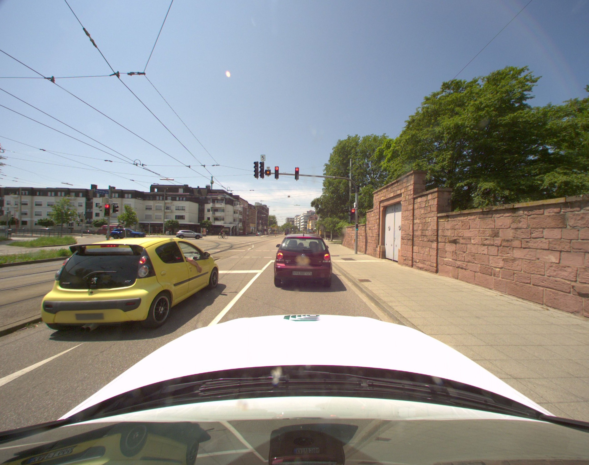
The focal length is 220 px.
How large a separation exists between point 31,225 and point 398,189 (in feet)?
313

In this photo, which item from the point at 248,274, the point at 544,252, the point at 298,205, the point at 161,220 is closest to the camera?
the point at 544,252

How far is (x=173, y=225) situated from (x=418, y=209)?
65.2 metres

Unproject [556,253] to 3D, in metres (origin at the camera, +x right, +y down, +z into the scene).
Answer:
(4.62, 0.40, 3.96)

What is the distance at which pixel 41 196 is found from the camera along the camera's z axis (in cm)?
6265

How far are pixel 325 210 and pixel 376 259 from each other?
1853 centimetres

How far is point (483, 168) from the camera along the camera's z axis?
1425cm

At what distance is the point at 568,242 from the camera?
375 cm

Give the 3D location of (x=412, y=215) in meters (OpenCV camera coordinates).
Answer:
(4.57, -0.63, 8.85)

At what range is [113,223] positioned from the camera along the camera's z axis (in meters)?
62.0

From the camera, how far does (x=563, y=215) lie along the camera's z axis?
3.82 m

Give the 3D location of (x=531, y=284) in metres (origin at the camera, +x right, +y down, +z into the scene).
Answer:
(4.60, 1.04, 4.35)

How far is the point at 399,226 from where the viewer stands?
10645 millimetres

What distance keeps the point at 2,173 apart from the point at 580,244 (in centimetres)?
4162

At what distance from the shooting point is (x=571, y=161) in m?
12.5

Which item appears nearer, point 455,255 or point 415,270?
point 455,255

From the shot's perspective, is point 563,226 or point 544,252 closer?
point 563,226

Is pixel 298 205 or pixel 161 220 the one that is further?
pixel 161 220

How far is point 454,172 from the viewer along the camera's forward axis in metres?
13.6

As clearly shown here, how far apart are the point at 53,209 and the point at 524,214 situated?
309 ft

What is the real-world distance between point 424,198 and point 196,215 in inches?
2892

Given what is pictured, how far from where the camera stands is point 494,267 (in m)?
5.18

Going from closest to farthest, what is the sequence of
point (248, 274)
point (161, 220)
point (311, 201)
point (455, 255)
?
1. point (455, 255)
2. point (248, 274)
3. point (311, 201)
4. point (161, 220)
